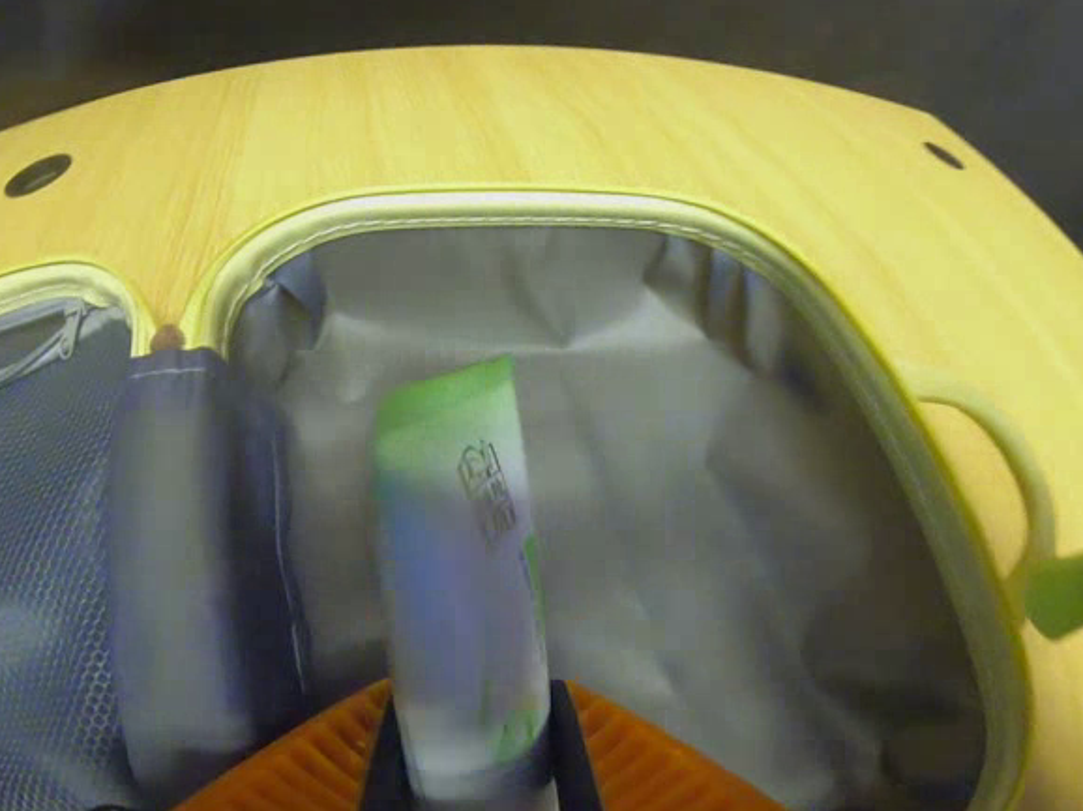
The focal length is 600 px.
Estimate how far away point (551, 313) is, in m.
0.251
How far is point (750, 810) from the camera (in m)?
0.076
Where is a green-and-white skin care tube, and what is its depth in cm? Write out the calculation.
Location: (456, 516)
Opposite edges: (388, 612), (536, 598)
Size in the image = sqrt((536 - 388)^2 + (612 - 598)^2) = 149 px
Real size ≈ 3.1 cm
Depth = focal length * real size / size in the image = 600 * 3.1 / 149 = 12.5 cm
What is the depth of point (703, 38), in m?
0.449
